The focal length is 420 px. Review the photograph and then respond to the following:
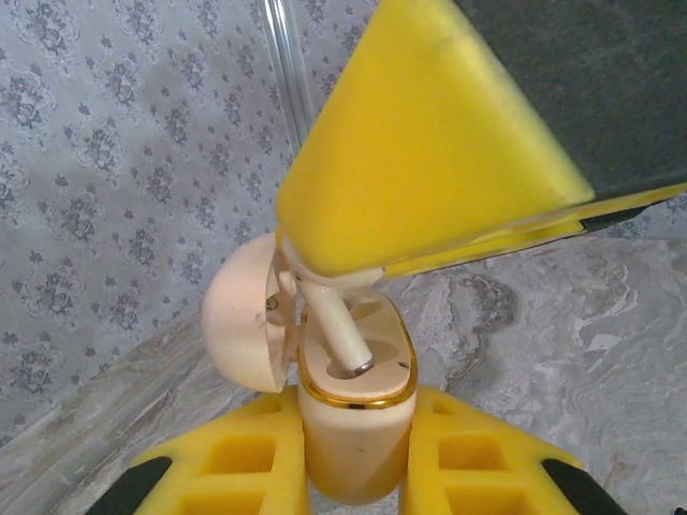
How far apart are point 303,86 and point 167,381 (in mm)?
554

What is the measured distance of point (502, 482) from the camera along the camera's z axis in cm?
5.7

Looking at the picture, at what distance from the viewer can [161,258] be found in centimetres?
57.9

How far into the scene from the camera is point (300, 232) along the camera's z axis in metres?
0.063

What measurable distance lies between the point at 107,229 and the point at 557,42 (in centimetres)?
56.4

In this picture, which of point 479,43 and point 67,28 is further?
point 67,28

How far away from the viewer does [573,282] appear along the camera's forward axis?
0.485m

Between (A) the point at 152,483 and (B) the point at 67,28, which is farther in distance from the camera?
(B) the point at 67,28

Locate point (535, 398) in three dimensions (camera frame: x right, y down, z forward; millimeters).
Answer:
(156, 117, 350)

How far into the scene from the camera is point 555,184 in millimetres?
46

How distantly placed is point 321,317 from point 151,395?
17.21 inches

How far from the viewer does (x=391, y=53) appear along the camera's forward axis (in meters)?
0.049

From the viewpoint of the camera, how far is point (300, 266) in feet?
0.227

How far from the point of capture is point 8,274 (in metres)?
0.427

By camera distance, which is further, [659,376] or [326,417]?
[659,376]

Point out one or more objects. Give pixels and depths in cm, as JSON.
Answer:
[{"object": "open charging case", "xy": [357, 430], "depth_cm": 6.8}]

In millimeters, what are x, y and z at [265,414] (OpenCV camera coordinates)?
(-15, 28, 74)

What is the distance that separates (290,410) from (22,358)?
0.504 metres
